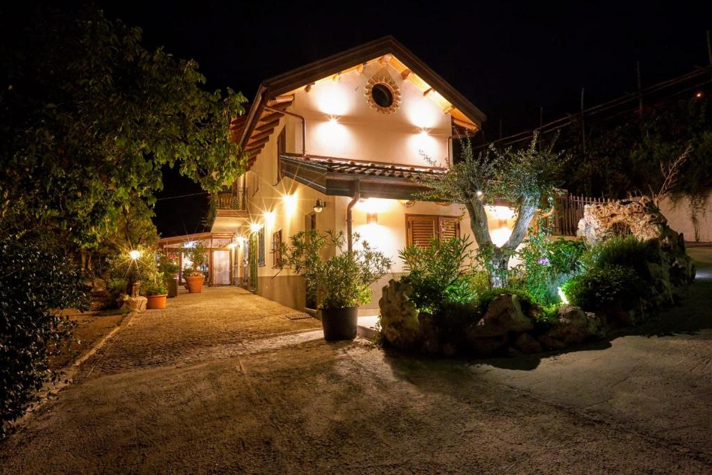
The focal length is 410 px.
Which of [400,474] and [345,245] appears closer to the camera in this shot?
[400,474]

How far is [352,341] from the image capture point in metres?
7.43

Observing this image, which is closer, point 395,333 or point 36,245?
point 36,245

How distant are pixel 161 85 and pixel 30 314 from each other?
3318 millimetres

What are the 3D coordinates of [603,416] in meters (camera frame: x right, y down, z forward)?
(2.10, 1.52, 3.46)

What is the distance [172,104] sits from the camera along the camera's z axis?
567cm

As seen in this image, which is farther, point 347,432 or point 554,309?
point 554,309

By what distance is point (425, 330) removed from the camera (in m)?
6.09

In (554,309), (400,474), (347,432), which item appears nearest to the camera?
(400,474)

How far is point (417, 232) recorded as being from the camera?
1121 centimetres

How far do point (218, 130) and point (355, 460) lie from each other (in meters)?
5.27

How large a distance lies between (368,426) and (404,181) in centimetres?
703

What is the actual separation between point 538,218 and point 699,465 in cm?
571

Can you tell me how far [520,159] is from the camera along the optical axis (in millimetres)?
7641

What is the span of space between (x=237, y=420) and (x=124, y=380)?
2.49 m

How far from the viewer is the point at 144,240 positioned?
62.4ft

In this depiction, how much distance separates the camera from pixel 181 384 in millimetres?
5145

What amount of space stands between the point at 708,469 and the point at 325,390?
3.33 meters

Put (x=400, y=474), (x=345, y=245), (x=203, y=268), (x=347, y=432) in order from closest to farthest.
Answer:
1. (x=400, y=474)
2. (x=347, y=432)
3. (x=345, y=245)
4. (x=203, y=268)

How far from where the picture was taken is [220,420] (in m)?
3.93

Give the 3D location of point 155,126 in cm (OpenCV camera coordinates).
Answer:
(-292, -162, 595)

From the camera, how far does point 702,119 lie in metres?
17.3

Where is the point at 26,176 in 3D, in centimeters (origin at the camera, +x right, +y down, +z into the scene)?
(-416, -77, 516)
